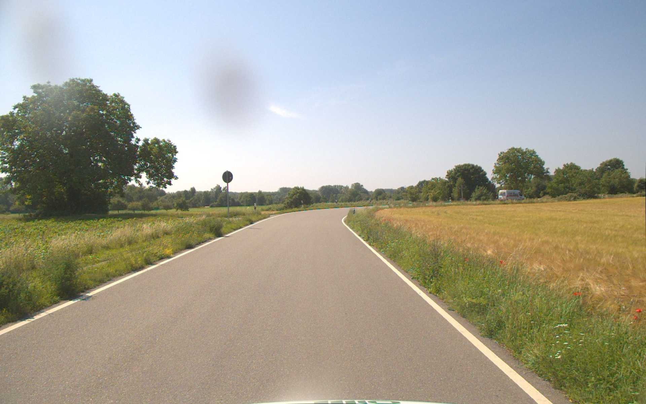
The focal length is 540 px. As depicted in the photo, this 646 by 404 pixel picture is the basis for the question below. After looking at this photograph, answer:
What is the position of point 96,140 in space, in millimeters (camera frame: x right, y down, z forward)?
(-23977, -5725, 56120)

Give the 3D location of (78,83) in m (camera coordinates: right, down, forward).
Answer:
(-27.35, -11.99, 59.52)

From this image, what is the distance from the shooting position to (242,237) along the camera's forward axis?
21.2m

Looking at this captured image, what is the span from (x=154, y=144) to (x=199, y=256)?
53.0 m

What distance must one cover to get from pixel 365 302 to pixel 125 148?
189 feet

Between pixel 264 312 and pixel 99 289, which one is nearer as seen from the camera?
pixel 264 312

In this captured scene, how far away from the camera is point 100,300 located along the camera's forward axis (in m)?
8.17

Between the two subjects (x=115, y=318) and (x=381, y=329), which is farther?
(x=115, y=318)

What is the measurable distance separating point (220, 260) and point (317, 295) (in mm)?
5493

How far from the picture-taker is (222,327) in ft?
21.6

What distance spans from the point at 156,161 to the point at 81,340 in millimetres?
58660

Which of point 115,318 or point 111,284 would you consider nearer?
point 115,318

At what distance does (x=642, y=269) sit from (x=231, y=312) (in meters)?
6.95

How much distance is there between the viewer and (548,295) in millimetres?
6745

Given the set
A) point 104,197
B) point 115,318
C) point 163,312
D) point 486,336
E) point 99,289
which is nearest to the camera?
point 486,336

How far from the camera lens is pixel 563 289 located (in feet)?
22.9

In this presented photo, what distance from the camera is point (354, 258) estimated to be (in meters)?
14.4

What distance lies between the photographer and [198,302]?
8.19 meters

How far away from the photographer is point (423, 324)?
269 inches

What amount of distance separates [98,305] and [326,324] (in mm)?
3577

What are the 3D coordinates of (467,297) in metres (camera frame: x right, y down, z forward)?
(1.92, 1.29, 7.49)

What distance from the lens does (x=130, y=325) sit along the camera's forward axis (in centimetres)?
667

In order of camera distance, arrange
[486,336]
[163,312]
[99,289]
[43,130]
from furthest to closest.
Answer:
[43,130], [99,289], [163,312], [486,336]
